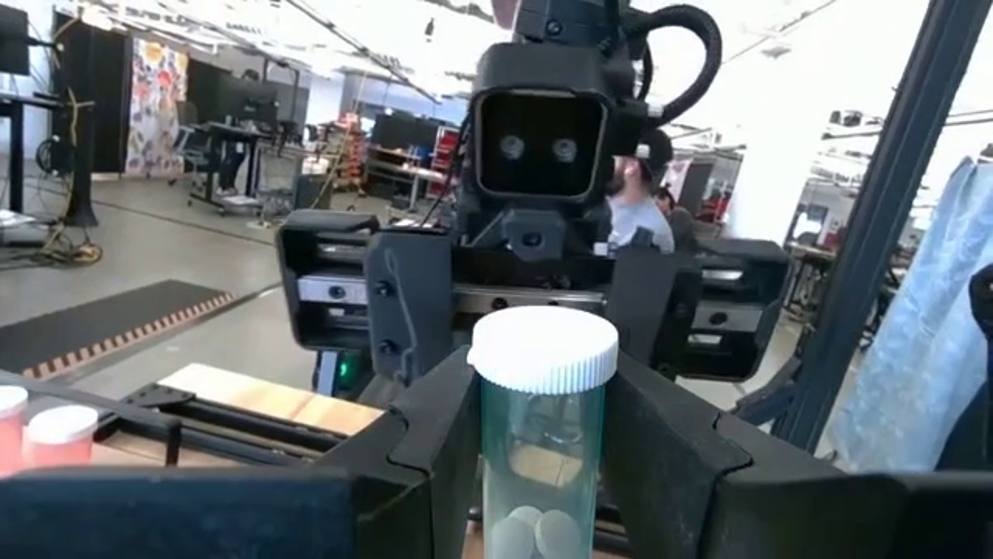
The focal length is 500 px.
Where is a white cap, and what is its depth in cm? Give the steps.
Position in the image: (543, 351)
Edge pixels: (470, 350), (616, 350)
Size in pixels = 616 − 470 = 146 px
Actual size ≈ 2.7 cm
Distance from the camera = focal length × actual size ÷ size in pixels = 500 × 2.7 ÷ 146 = 9.2 cm
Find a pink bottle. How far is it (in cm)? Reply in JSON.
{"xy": [64, 426], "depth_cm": 26.1}
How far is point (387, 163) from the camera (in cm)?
584.3
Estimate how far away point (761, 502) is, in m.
0.051
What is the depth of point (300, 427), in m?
0.623
